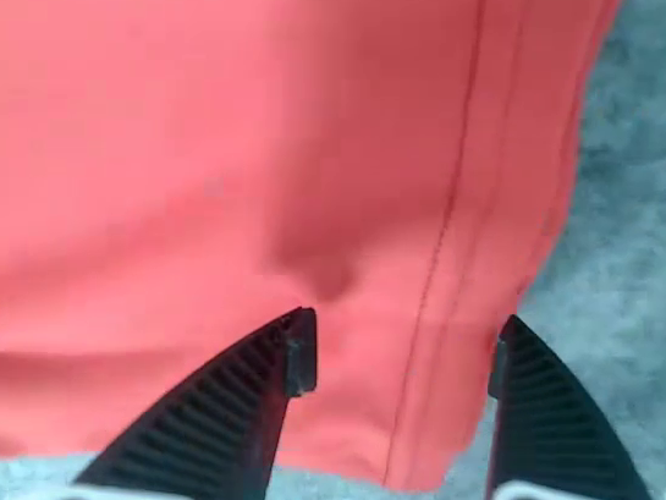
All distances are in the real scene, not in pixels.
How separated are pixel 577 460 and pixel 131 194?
0.10 m

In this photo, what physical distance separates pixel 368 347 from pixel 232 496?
62 millimetres

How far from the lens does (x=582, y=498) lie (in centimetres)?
7.7

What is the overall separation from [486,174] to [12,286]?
0.364ft

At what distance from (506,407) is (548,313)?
1.81 inches

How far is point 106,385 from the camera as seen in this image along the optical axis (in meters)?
0.15

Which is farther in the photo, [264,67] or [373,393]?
[373,393]

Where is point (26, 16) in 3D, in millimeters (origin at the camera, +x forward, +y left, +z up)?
(99, 54, 41)

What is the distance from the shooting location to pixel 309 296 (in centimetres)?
13.0

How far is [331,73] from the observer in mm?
100

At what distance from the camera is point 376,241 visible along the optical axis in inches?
4.69

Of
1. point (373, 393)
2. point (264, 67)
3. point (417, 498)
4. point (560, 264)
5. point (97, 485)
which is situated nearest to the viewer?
point (97, 485)

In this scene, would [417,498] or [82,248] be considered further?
[417,498]

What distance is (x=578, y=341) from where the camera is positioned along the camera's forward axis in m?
0.14

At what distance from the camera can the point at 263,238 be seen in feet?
0.40

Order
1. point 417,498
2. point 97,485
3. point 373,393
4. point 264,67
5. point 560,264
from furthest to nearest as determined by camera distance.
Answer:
point 417,498, point 373,393, point 560,264, point 264,67, point 97,485

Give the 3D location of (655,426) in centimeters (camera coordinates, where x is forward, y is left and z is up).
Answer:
(15.6, -9.2, -5.0)

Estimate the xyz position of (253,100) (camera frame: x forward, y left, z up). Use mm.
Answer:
(105, 15, 28)

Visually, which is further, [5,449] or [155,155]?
[5,449]

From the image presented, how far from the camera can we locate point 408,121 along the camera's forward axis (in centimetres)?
10.4

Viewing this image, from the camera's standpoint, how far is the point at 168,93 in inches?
4.16

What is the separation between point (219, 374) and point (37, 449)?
0.310 feet

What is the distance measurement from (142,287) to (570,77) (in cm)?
10.2
